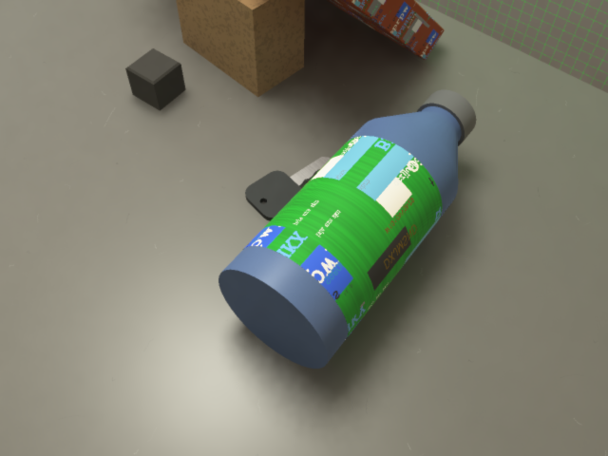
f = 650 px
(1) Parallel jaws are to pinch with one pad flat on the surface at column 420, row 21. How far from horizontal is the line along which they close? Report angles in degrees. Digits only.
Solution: 0
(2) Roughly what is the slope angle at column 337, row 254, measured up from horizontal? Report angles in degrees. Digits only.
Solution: 24
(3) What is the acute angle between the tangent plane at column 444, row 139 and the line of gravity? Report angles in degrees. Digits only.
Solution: 48
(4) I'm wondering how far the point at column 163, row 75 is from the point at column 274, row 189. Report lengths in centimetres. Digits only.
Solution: 9.9
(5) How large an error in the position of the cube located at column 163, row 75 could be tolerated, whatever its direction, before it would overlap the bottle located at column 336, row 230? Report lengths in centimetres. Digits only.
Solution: 12.3
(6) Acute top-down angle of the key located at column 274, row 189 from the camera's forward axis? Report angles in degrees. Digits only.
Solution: 49
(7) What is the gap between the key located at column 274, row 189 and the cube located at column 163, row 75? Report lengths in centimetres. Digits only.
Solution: 8.4
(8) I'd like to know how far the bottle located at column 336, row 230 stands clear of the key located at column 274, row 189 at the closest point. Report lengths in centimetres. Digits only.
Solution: 1.9
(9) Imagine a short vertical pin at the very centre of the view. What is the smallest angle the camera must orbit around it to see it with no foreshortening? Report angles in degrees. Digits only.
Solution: 55
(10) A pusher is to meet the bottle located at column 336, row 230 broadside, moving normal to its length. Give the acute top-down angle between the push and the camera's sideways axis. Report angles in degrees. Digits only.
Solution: 36
